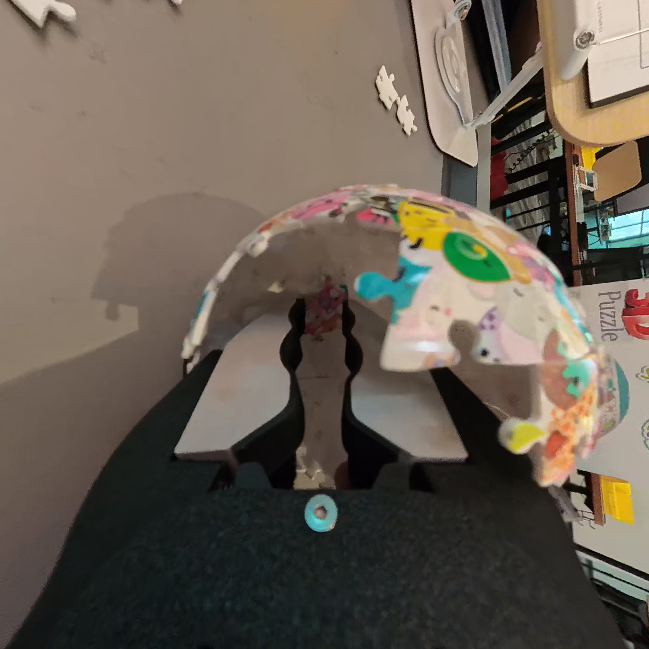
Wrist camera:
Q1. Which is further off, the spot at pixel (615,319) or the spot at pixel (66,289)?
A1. spot at pixel (615,319)

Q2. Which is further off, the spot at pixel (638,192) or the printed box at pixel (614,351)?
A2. spot at pixel (638,192)

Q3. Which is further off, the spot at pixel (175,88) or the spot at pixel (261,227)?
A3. spot at pixel (175,88)

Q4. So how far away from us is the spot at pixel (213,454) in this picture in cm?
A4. 6.2

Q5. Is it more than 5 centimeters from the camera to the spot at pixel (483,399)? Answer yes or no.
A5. Yes

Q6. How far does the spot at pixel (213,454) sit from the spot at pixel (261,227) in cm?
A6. 6.1

